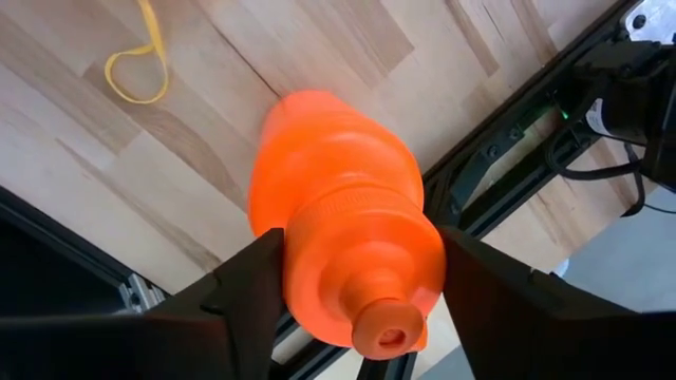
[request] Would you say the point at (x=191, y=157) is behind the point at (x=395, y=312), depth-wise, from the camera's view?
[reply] Yes.
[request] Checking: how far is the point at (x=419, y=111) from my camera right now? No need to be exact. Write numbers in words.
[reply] Twenty-seven centimetres.
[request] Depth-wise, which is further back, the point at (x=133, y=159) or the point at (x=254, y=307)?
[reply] The point at (x=133, y=159).
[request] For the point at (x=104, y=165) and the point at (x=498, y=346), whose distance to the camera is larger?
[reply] The point at (x=104, y=165).
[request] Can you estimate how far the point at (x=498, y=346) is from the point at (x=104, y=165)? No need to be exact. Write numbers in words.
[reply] Twenty-seven centimetres.
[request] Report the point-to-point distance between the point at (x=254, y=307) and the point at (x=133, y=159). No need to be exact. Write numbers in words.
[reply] Twenty-two centimetres.
